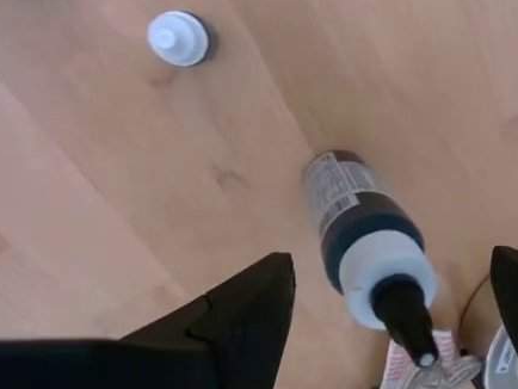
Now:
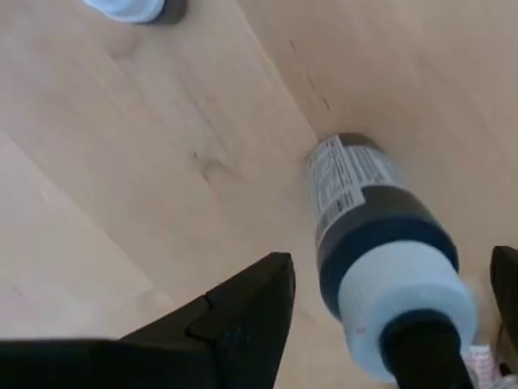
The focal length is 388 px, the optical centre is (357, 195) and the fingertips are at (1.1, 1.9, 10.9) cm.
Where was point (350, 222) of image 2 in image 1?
[347, 218]
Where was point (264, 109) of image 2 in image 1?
[272, 130]
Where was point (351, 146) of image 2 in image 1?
[343, 161]
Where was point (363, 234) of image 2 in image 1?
[357, 227]
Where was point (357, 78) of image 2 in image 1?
[347, 107]
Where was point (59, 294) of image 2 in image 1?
[84, 283]
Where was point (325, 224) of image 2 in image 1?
[328, 219]
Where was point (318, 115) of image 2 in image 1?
[315, 135]
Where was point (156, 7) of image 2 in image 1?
[202, 56]
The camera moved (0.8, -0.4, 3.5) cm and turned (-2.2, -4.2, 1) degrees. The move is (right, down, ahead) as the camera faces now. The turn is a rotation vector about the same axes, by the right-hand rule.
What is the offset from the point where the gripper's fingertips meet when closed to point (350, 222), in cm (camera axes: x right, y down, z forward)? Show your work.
Same point in image 1: (347, 218)
Lens distortion: small
Corrected for the turn = (347, 218) rotated by (2.2, 4.2, -1) degrees = (376, 203)
Parallax in x = 376 − 350 = 26 px
Pixels from centre = 376 − 357 = 19 px
Depth = (focal length × move right − pixels from centre × move ahead) ÷ parallax = (388 × 0.8 − 19 × 3.5) ÷ 26 = (310.4 − 66.5) ÷ 26 = 243.9 ÷ 26 = 9.4 cm
Right of the camera = (x − centre x) × depth ÷ focal length = (350 − 357) × 9.4 ÷ 388 = -0.2 cm
Down from the camera = (y − centre y) × depth ÷ focal length = (222 − 195) × 9.4 ÷ 388 = 0.7 cm
Offset = (right, down, depth) − fingertips = (-0.2, 0.7, 9.4) − (1.1, 1.9, 10.9) = (-1.3, -1.2, -1.5) cm
Between the fingers? maybe
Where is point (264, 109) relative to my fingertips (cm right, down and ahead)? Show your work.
Same point in image 1: (272, 130)
Lens distortion: small
Corrected for the turn = (272, 130) rotated by (2.2, 4.2, -1) degrees = (300, 117)
Parallax in x = 300 − 264 = 36 px
Pixels from centre = 300 − 357 = -57 px
Depth = (focal length × move right − pixels from centre × move ahead) ÷ parallax = (388 × 0.8 − (-57) × 3.5) ÷ 36 = (310.4 − (-199.5)) ÷ 36 = 509.9 ÷ 36 = 14.2 cm
Right of the camera = (x − centre x) × depth ÷ focal length = (264 − 357) × 14.2 ÷ 388 = -3.4 cm
Down from the camera = (y − centre y) × depth ÷ focal length = (109 − 195) × 14.2 ÷ 388 = -3.1 cm
Offset = (right, down, depth) − fingertips = (-3.4, -3.1, 14.2) − (1.1, 1.9, 10.9) = (-4.5, -5.0, 3.3) cm
Between the fingers? no
